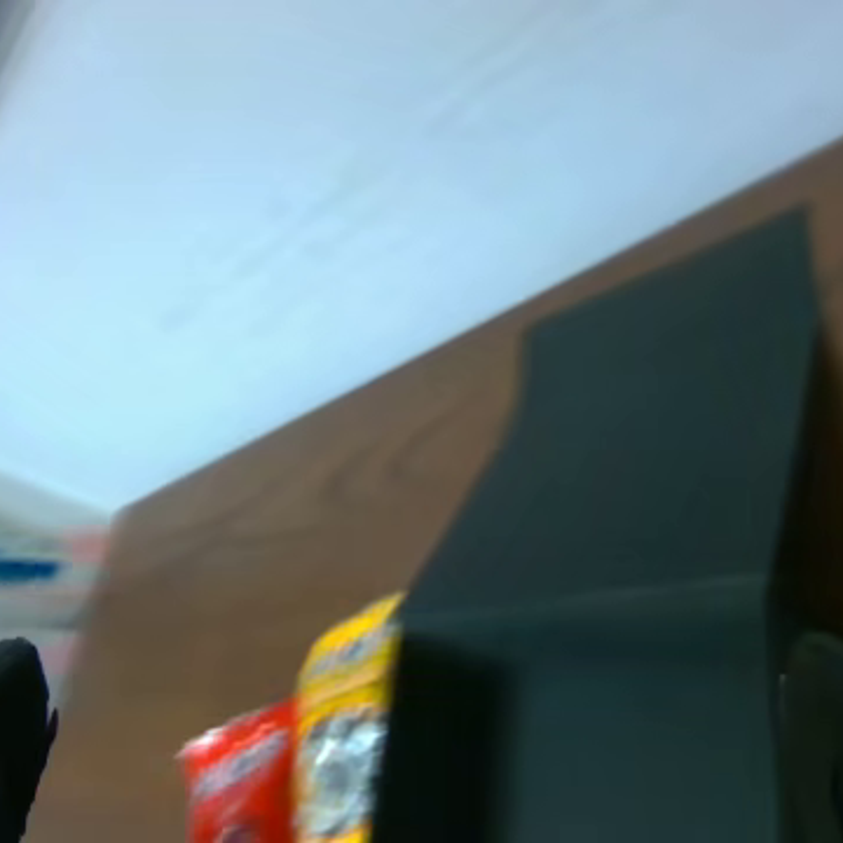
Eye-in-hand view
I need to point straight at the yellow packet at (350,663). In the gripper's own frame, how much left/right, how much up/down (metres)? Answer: left 0.037 metres and down 0.284 metres
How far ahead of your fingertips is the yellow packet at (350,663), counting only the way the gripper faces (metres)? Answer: about 0.316 metres
